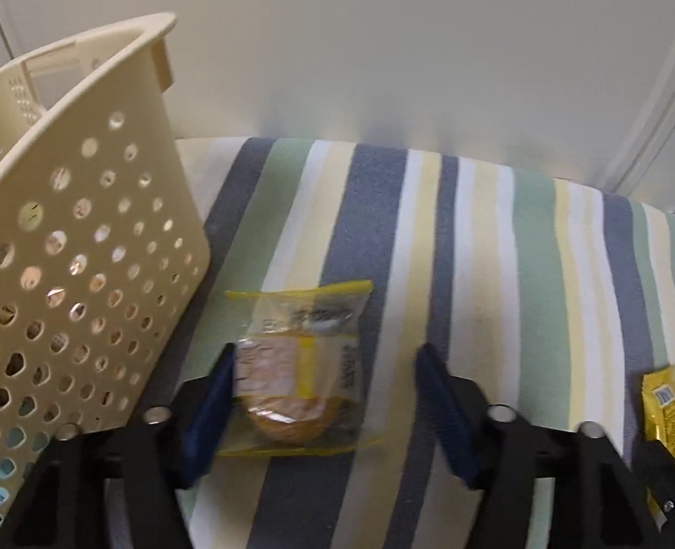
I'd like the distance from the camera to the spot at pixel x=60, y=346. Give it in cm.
Approx. 6.5 cm.
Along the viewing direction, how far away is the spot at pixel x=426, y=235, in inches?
Approx. 5.9 in.
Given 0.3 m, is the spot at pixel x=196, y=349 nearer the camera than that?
Yes.
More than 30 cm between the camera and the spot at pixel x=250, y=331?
No.
